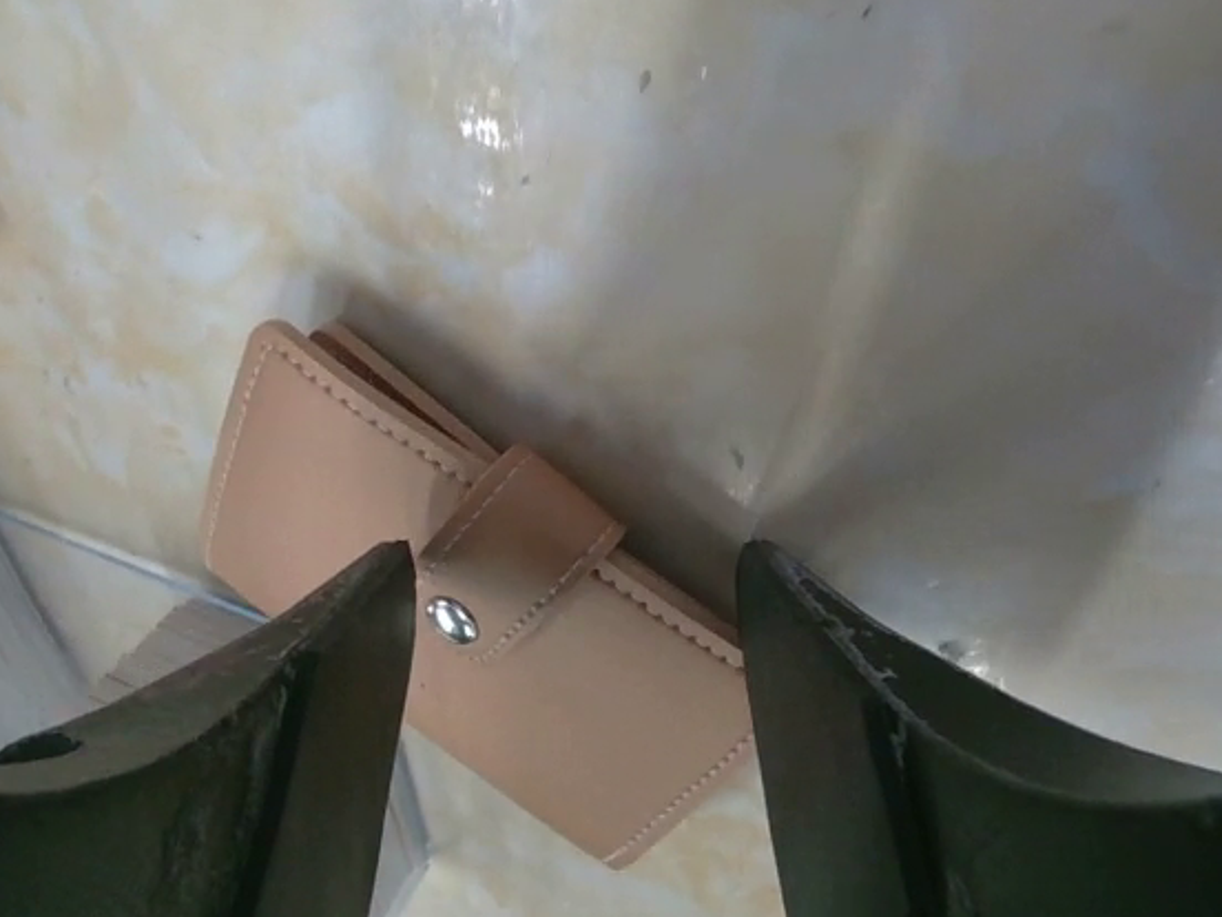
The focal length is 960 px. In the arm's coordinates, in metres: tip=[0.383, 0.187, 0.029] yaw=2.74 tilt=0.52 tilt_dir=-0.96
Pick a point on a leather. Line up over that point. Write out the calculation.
Leather: at (585, 707)
Spot straight below the gripper: (577, 559)
Gap right in the picture: about 0.003 m
Gap up in the picture: about -0.031 m
Picture right, in the arm's axes = (cos(yaw), sin(yaw)) = (cos(2.74), sin(2.74)) = (-0.920, 0.391)
Picture up, in the arm's axes = (-sin(yaw), cos(yaw)) = (-0.391, -0.920)
Move = gap right * picture right + gap up * picture up = 0.003 * (-0.920, 0.391) + (-0.031) * (-0.391, -0.920) = (0.009, 0.030) m
New position = tip + move = (0.383, 0.187) + (0.009, 0.030) = (0.392, 0.217) m
Distance to move = sqrt(0.009^2 + 0.030^2) = 0.031 m
Lined up before moving (within 0.02 m)? 0.031 >= 0.02, so no
